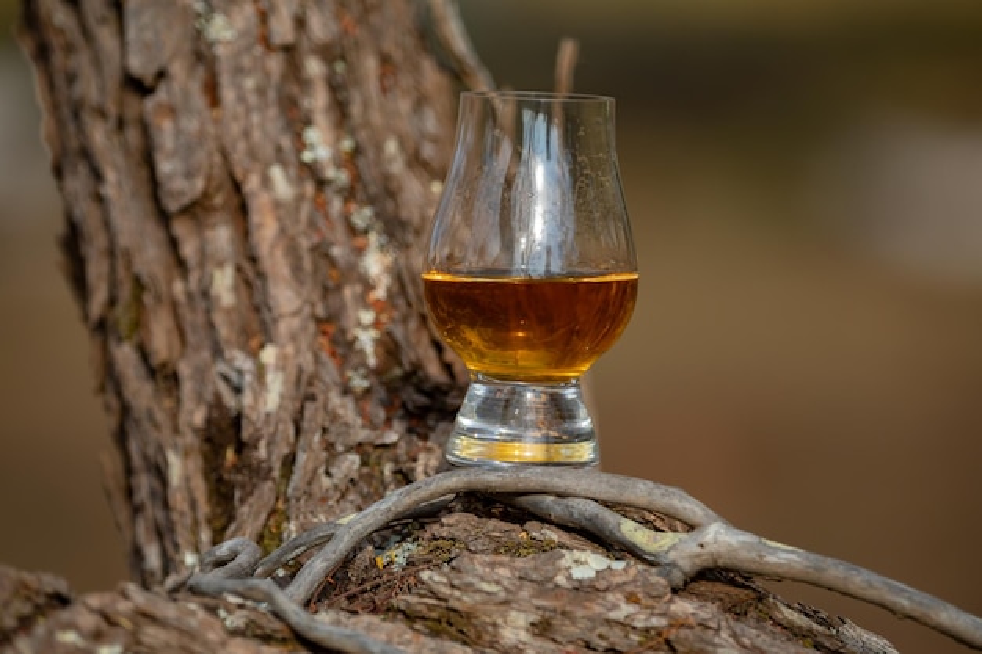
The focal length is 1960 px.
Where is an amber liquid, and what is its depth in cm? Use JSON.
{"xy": [531, 322], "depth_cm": 59.9}
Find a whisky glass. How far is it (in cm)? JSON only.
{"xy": [529, 273], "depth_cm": 60.1}
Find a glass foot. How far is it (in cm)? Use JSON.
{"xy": [523, 425], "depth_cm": 59.9}
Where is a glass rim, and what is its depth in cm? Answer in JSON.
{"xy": [537, 96], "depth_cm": 59.9}
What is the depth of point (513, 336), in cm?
60.3
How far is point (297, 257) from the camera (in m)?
0.754
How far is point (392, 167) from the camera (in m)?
0.799
